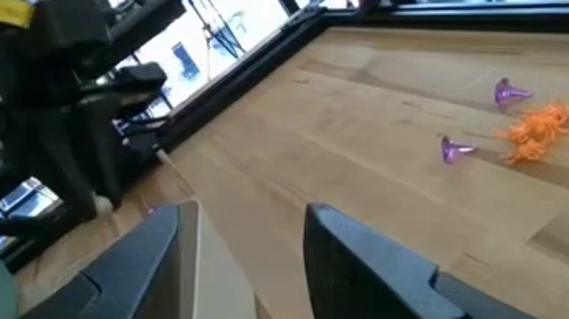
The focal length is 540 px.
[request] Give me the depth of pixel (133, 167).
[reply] 741 millimetres
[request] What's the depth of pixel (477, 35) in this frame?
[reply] 537 millimetres
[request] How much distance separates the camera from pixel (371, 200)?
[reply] 419 millimetres
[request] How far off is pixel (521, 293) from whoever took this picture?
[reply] 294 millimetres
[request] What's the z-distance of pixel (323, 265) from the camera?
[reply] 95 millimetres
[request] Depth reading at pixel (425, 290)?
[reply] 74 millimetres
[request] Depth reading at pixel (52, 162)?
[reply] 335 millimetres
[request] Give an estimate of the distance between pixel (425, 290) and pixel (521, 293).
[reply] 246 millimetres
